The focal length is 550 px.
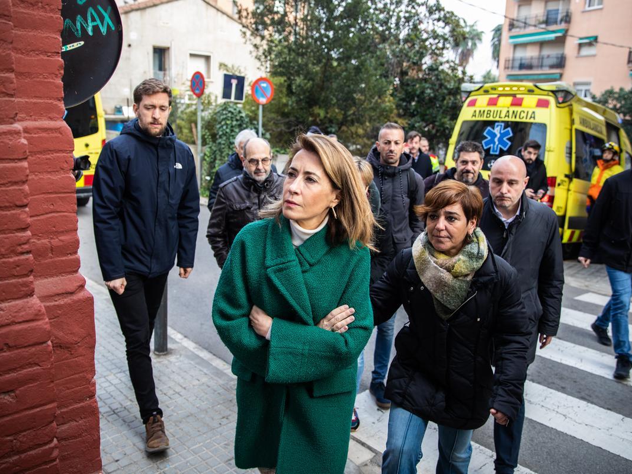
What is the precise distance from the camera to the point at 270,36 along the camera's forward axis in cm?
1476

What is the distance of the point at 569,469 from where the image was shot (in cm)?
362

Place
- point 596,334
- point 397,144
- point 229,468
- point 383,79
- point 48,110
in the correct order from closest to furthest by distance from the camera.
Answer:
point 48,110, point 229,468, point 397,144, point 596,334, point 383,79

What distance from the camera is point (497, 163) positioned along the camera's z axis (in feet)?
11.6

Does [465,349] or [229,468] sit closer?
[465,349]

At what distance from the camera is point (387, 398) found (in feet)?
8.84

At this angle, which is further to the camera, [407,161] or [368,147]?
[368,147]

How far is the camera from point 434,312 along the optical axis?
8.55 ft

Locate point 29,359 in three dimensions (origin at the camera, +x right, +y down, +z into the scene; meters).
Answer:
(-1.14, 0.49, 2.22)

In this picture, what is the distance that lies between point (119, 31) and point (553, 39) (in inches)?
1668

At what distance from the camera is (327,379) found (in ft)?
7.16

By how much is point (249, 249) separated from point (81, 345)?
113 centimetres

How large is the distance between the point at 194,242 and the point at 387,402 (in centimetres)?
193

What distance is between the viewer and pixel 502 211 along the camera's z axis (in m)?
3.51

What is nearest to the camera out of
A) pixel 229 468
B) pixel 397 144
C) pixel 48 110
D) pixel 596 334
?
pixel 48 110

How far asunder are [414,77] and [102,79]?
1688cm

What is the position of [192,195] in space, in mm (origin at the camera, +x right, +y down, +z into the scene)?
(-871, -294, 3897)

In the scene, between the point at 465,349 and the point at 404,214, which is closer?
the point at 465,349

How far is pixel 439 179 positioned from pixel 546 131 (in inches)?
148

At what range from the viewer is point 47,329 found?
225 cm

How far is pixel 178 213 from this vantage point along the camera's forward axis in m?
3.86

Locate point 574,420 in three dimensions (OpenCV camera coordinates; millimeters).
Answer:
(2045, 1448, 4316)

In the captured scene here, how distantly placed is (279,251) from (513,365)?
4.32 ft
